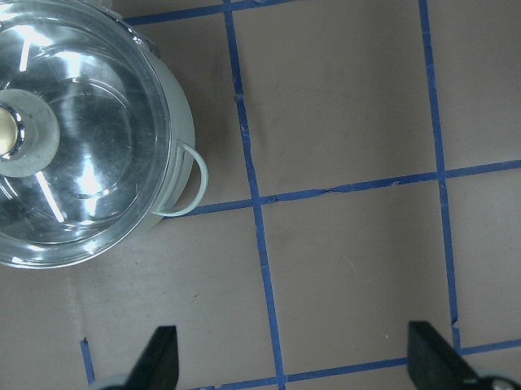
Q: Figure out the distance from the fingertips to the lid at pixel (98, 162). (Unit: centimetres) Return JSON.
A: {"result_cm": 34.1}
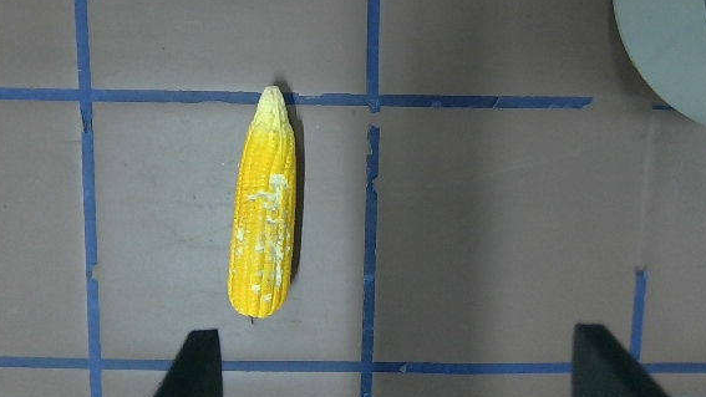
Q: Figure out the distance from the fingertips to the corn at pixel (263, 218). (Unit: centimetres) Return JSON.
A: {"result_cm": 29.5}
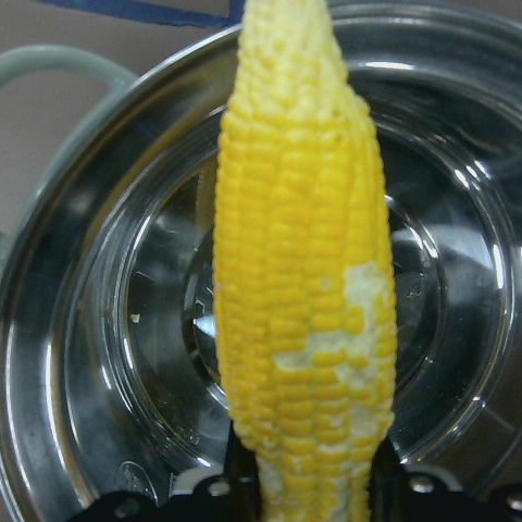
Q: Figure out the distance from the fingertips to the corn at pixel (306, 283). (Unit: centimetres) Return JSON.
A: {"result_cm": 7.3}
